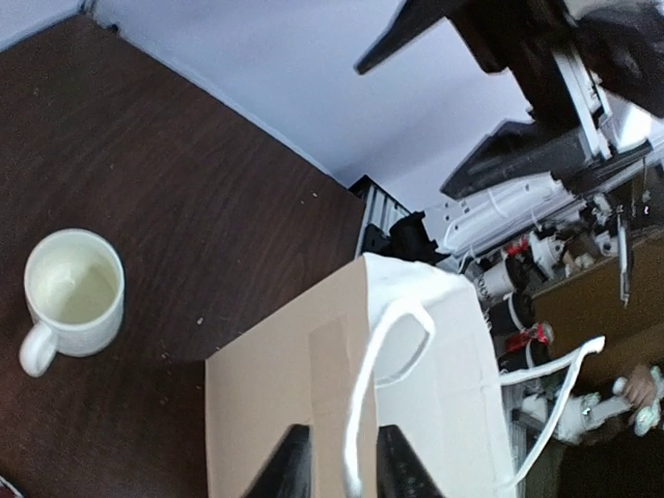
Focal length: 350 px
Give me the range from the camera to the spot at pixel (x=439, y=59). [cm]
Approximately 50.0 cm.
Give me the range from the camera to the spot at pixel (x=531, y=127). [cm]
Approximately 16.6 cm.
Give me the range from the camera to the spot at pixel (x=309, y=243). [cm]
Approximately 53.7 cm.
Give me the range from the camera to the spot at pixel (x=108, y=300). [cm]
Approximately 29.3 cm.
